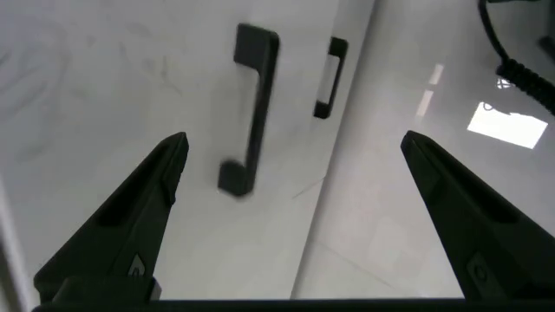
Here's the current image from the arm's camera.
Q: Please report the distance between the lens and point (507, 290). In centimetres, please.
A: 7 centimetres
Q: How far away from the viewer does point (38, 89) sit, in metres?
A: 0.14 metres
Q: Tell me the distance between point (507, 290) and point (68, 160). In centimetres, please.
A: 20 centimetres
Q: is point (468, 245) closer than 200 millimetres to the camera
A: yes
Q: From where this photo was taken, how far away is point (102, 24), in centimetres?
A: 15 centimetres
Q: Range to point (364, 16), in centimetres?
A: 34 centimetres
